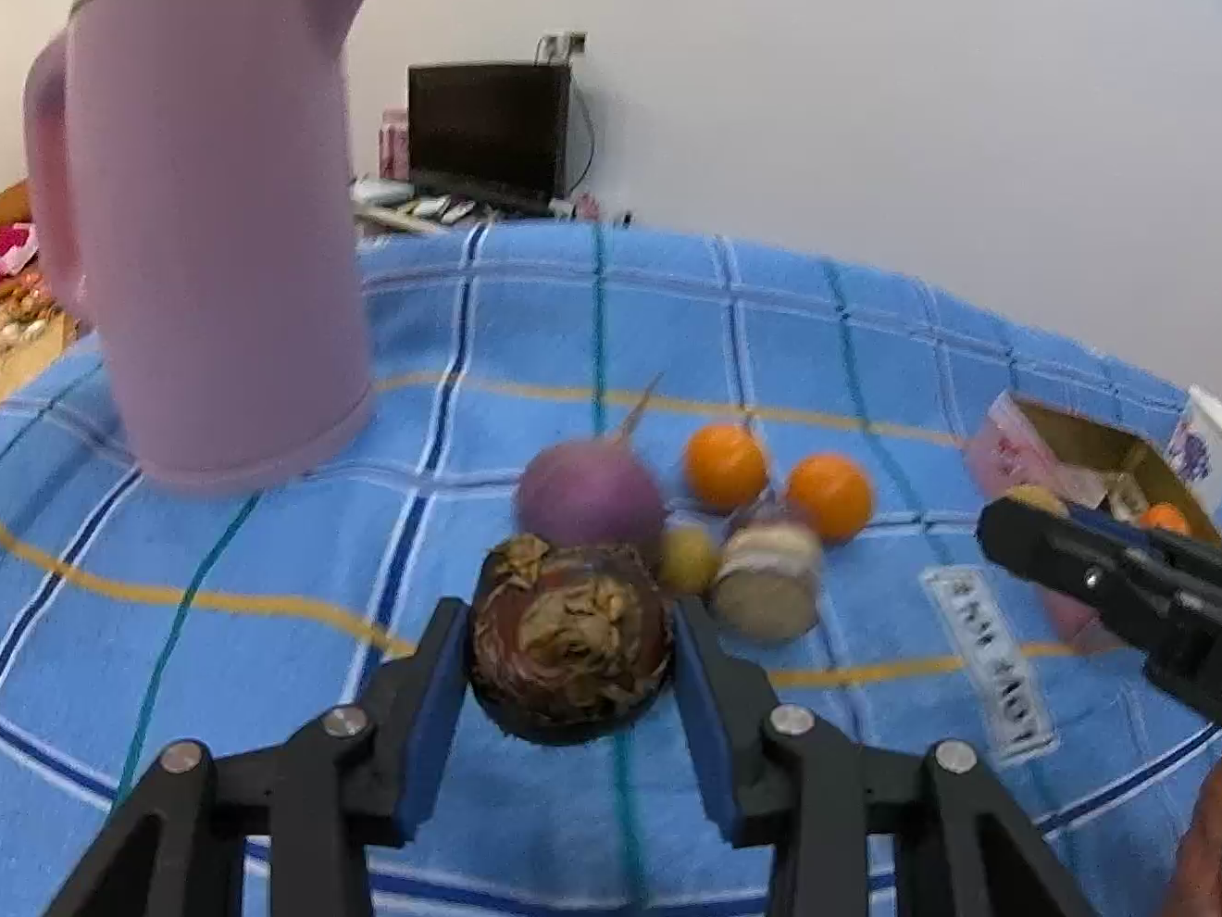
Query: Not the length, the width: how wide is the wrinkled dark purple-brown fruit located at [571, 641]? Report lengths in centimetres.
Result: 3.9 cm
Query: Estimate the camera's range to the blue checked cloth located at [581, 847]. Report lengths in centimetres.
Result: 12.4 cm
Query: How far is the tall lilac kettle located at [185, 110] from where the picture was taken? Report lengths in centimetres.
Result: 12.9 cm
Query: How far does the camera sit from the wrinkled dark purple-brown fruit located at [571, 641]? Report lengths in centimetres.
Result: 10.1 cm
